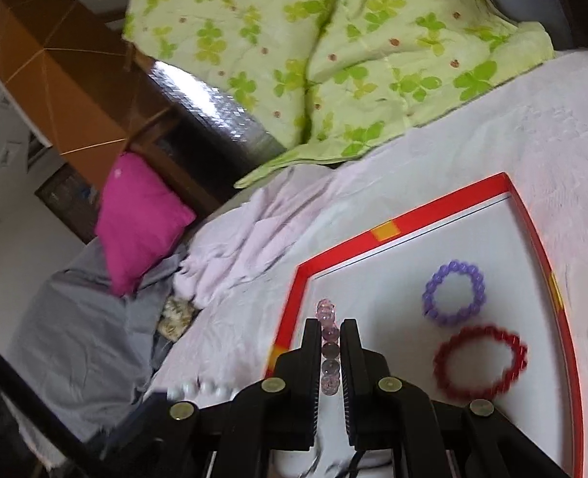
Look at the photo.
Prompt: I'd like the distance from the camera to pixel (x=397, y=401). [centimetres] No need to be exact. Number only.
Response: 7

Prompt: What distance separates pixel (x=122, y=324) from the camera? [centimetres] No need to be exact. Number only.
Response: 74

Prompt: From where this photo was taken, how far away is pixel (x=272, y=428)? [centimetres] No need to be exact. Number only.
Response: 7

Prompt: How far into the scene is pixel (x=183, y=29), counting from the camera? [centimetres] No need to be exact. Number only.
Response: 70

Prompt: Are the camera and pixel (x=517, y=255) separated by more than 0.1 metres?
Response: Yes

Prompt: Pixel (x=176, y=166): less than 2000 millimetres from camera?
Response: Yes

